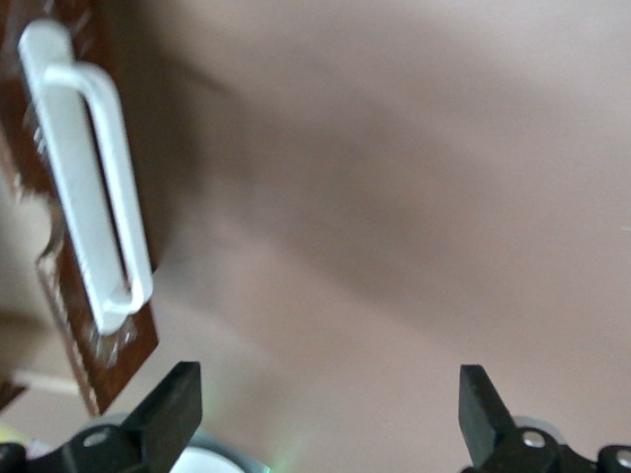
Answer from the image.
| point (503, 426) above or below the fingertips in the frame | Below |
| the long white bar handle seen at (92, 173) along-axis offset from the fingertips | 16.5 cm |
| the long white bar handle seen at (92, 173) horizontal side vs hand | Left |
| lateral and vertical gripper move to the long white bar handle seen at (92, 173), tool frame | Left: 18.1 cm and up: 5.0 cm |
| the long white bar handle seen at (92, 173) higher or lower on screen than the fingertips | Higher |
